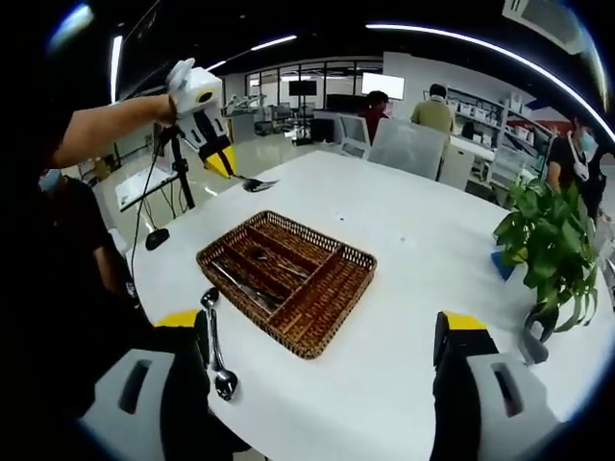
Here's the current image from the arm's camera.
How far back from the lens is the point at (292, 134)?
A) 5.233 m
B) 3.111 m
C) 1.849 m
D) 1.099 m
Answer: A)
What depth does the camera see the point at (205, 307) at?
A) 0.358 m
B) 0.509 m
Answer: A)
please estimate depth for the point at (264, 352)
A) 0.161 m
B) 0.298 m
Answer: B)
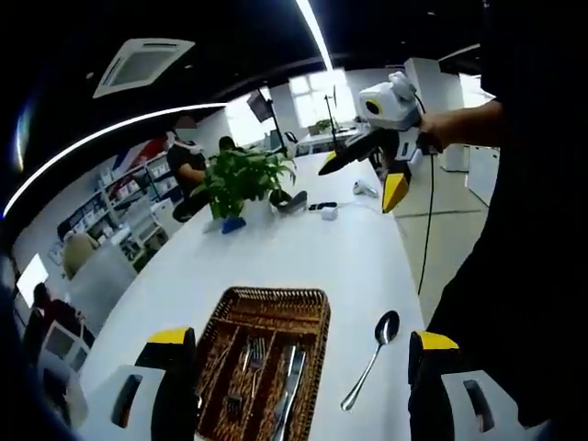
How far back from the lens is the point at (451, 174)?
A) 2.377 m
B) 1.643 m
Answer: A)
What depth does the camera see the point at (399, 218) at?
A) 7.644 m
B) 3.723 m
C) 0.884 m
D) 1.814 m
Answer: D)
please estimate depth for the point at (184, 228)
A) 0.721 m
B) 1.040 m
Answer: B)
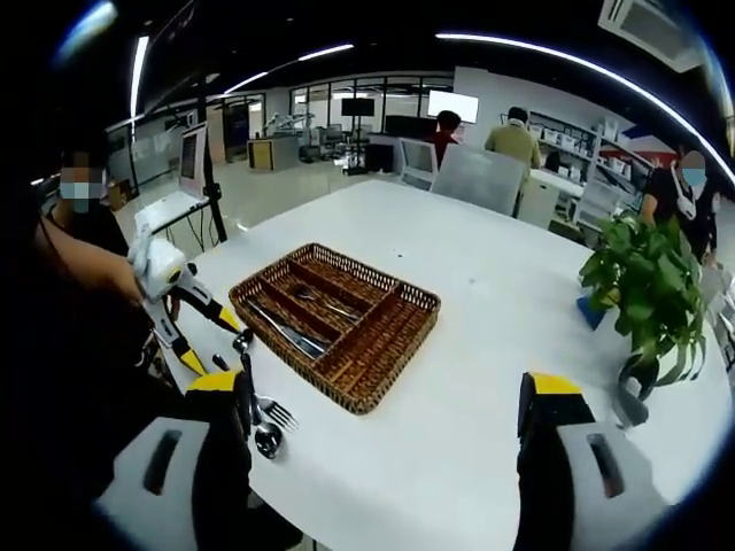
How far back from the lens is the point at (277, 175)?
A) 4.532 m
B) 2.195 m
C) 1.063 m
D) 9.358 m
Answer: A)
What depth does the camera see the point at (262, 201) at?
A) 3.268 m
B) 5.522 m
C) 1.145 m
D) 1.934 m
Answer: A)
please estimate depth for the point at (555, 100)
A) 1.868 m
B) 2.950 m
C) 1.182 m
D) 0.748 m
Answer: B)
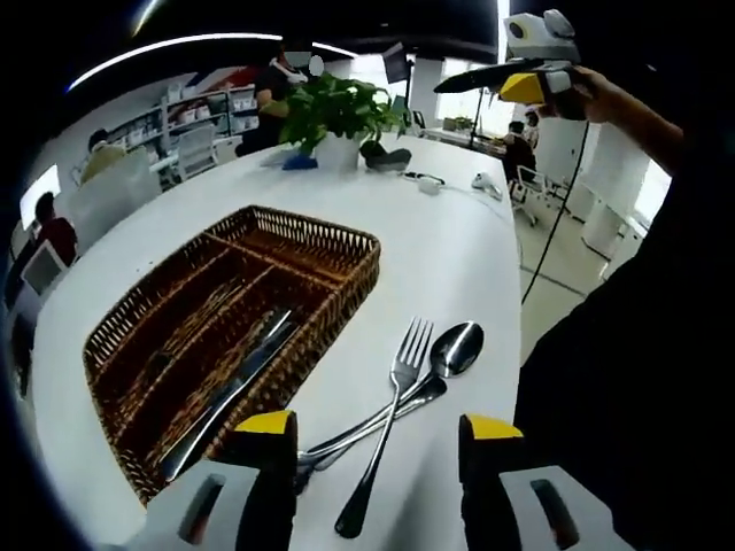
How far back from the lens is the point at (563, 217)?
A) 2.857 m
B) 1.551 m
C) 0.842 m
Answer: A)
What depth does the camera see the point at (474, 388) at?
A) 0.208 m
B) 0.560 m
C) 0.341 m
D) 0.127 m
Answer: A)
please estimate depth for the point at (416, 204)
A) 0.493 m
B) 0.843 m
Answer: A)
